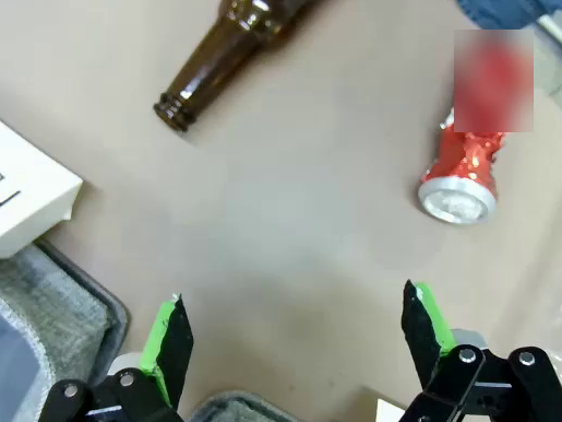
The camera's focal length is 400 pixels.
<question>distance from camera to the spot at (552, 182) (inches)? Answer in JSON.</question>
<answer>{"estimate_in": 11.2}</answer>
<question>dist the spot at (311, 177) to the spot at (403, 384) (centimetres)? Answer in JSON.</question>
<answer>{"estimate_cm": 15.8}</answer>
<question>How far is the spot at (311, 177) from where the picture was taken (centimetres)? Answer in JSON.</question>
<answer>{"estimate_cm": 25.8}</answer>
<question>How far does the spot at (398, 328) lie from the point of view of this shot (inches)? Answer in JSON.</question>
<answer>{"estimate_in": 10.1}</answer>
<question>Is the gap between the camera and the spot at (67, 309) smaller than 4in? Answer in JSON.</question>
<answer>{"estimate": false}</answer>
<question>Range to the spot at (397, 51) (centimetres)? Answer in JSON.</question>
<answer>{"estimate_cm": 27.6}</answer>
